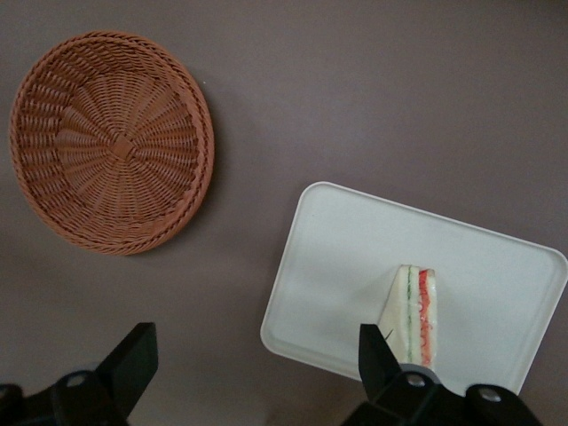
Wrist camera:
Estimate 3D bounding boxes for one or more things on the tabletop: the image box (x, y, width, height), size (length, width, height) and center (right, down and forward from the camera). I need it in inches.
1. brown wicker basket: [10, 32, 204, 223], [11.0, 11.0, 2.2], [-9.1, -3.5, 19.0] in

